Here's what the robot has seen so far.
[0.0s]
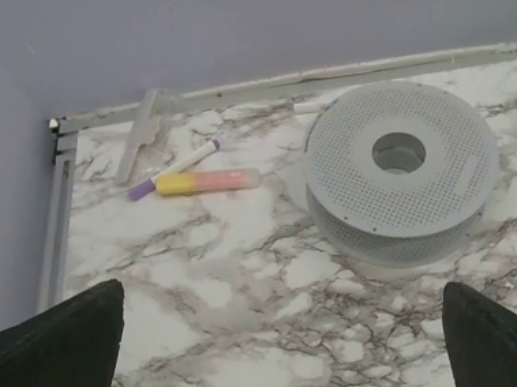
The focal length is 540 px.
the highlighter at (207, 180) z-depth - 62.3 centimeters.
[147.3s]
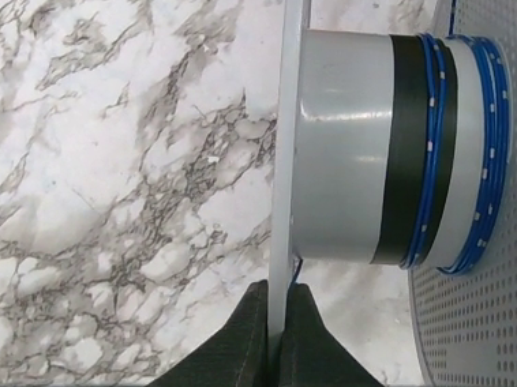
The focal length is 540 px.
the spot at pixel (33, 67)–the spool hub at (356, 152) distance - 36.5 centimeters.
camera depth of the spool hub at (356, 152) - 15.3 centimeters.
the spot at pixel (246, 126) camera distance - 40.7 centimeters.
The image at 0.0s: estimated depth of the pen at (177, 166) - 65.0 centimeters.
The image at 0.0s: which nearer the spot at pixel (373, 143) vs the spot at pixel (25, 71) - The spot at pixel (373, 143).
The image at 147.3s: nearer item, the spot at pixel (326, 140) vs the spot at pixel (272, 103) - The spot at pixel (326, 140).
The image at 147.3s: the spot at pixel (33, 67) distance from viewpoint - 44.2 centimeters.
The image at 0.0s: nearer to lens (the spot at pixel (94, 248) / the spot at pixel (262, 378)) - The spot at pixel (262, 378).
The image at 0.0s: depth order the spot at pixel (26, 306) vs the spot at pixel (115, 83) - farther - The spot at pixel (115, 83).
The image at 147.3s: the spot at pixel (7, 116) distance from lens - 44.1 centimeters.
